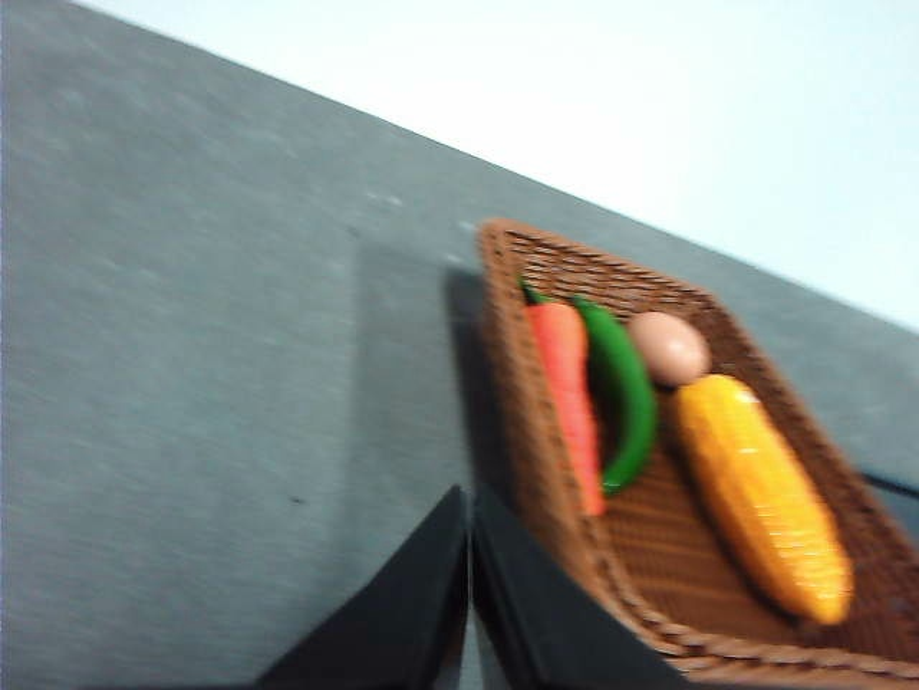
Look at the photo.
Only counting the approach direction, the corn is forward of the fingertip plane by 166 mm.
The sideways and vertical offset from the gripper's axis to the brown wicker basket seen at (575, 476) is 37 mm right and 58 mm down.
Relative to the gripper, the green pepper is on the right.
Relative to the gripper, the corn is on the right.
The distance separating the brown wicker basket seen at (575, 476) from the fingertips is 123 mm.
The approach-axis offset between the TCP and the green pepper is 230 mm.
